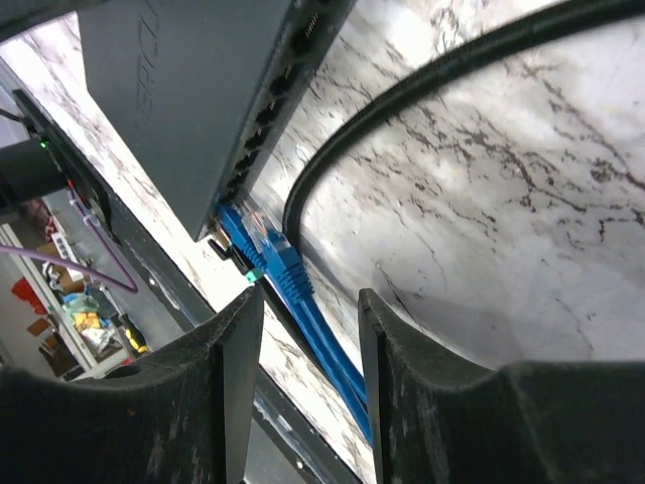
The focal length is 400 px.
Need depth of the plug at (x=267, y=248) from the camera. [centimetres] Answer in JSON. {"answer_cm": 17.1}
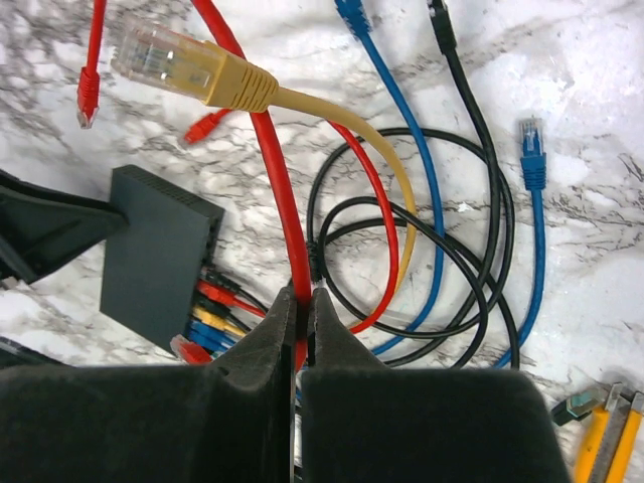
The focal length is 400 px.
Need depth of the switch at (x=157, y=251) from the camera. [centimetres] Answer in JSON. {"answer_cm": 34.3}
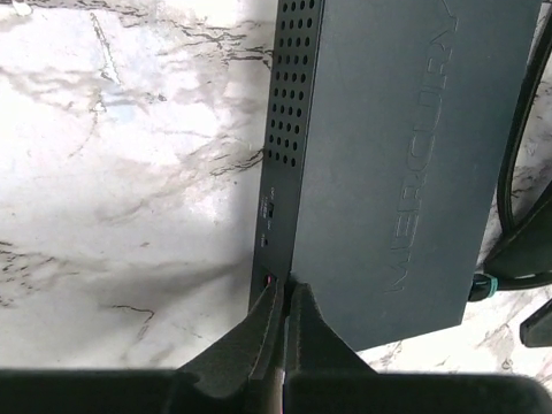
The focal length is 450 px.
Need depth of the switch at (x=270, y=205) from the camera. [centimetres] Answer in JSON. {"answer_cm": 15.4}
